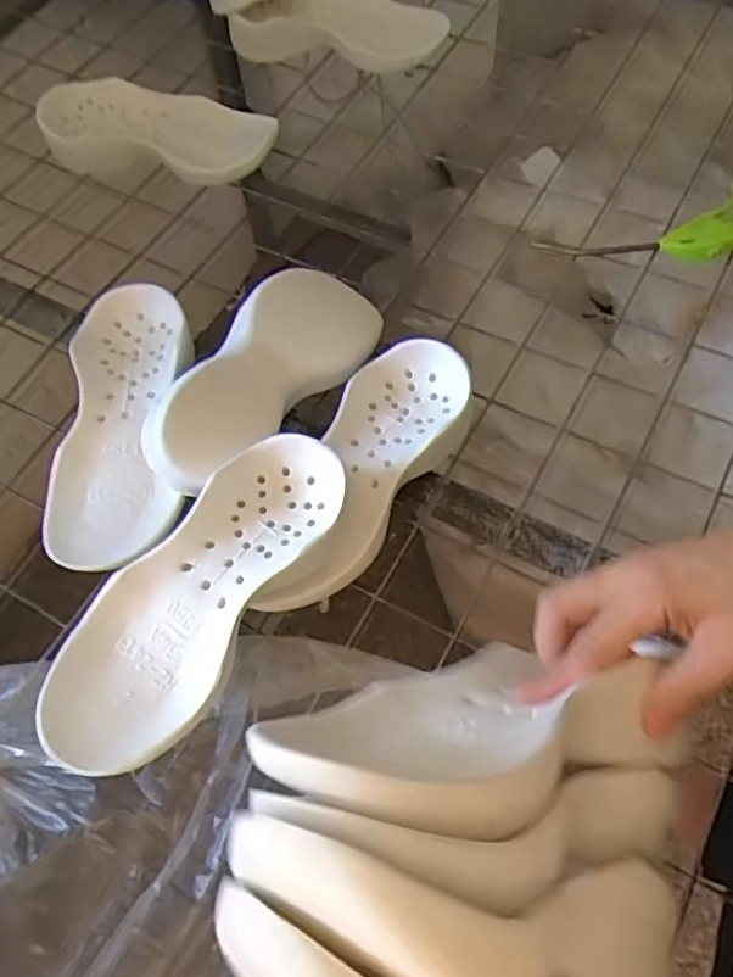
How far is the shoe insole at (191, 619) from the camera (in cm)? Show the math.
Edge pixels: (300, 434), (71, 772)
Physical span ≈ 27.4 cm
Apparent span = √((300 − 71)² + (772 − 434)²) = 408 px
Focal length ≈ 720 px
Depth = focal length × physical span / apparent span = 720 × 27.4 / 408 = 48.4 cm
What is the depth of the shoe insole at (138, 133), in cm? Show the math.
Edge pixels: (35, 119), (275, 142)
Physical span ≈ 25.4 cm
Apparent span = √((275 − 35)² + (142 − 119)²) = 241 px
Depth = focal length × physical span / apparent span = 720 × 25.4 / 241 = 75.9 cm
